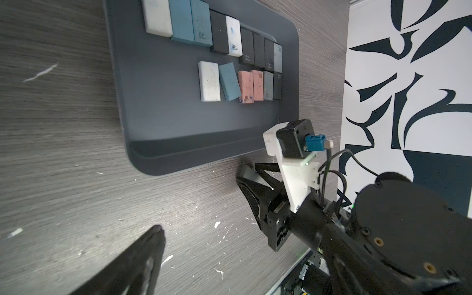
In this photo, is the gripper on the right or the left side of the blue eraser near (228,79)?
right

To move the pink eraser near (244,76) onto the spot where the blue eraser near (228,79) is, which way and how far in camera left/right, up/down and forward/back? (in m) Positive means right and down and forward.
[-0.023, 0.011, -0.020]

